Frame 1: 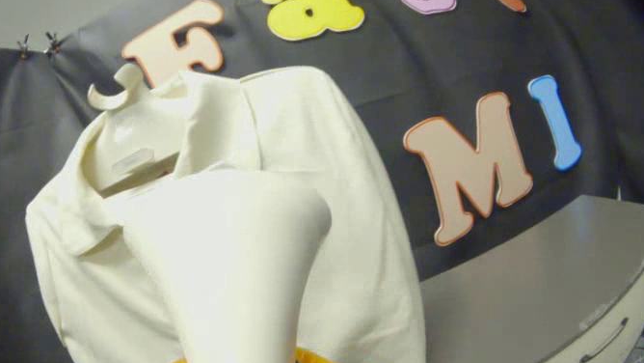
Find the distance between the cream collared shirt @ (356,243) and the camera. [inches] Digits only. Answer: 9.3
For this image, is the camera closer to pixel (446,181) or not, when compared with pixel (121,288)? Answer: Nope
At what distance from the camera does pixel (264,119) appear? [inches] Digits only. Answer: 10.0
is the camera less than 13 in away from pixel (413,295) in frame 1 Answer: Yep
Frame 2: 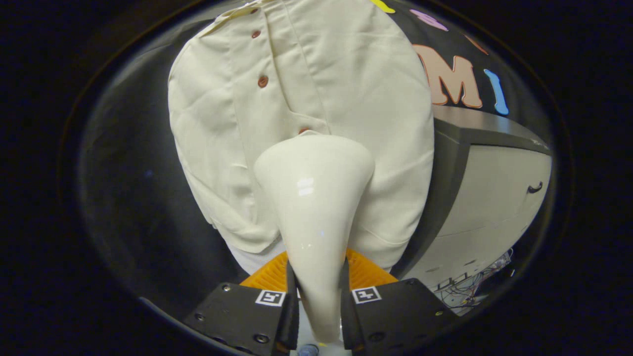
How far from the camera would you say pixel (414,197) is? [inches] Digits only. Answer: 5.4
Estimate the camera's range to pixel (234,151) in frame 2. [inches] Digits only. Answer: 6.0
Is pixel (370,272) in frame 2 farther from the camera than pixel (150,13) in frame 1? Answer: Nope
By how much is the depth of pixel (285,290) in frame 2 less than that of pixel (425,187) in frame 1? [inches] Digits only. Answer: 23.8
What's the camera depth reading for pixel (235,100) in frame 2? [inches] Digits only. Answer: 4.9
